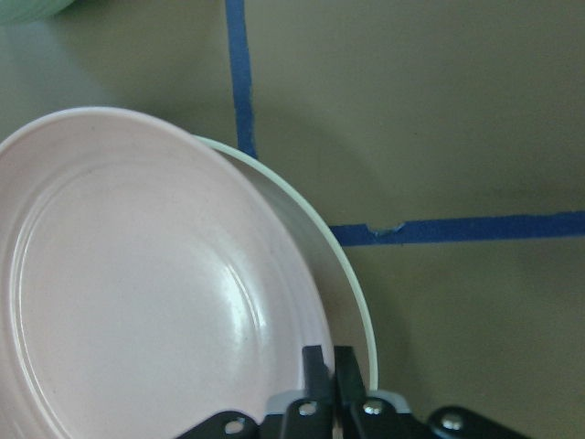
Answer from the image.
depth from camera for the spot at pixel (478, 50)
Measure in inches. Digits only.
6.7

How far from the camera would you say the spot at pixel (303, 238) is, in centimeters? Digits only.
20.1

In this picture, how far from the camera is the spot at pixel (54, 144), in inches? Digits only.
7.7

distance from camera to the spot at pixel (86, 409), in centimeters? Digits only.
23.4

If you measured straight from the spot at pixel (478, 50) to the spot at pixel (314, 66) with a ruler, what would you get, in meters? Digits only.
0.068

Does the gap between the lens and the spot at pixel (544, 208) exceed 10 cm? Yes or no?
yes

